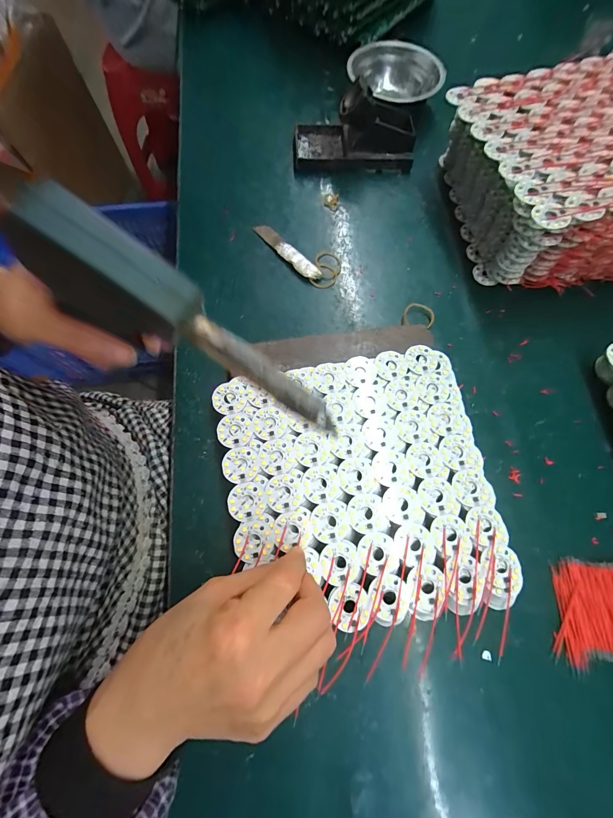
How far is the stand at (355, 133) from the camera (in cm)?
40.2
